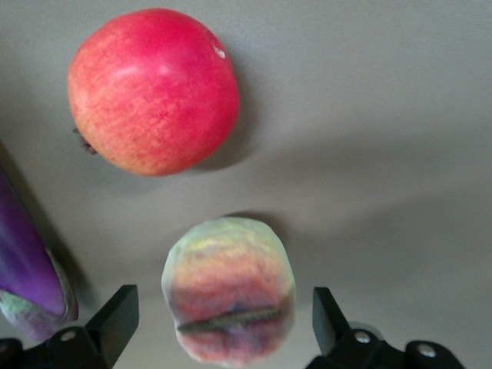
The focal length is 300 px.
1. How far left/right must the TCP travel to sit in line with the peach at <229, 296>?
right by 0.2cm
